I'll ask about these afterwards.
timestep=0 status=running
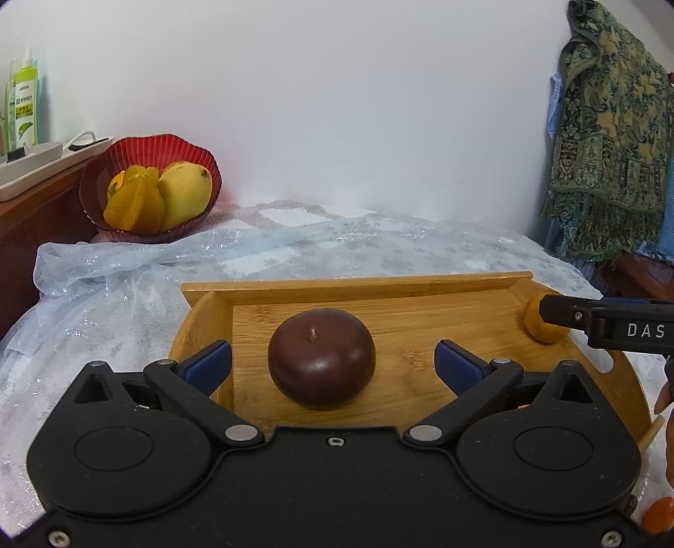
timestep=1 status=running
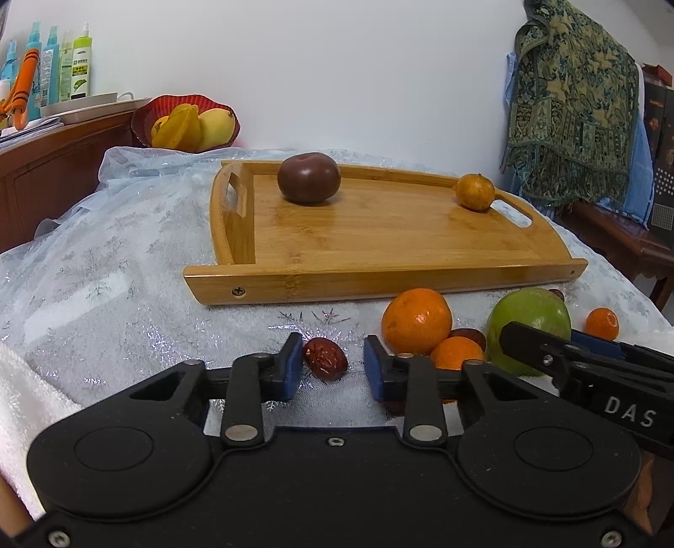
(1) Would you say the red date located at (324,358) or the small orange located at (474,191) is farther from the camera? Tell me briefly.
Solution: I think the small orange.
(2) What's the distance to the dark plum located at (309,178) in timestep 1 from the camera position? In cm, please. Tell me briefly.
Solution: It's roughly 29.8 cm from the lens.
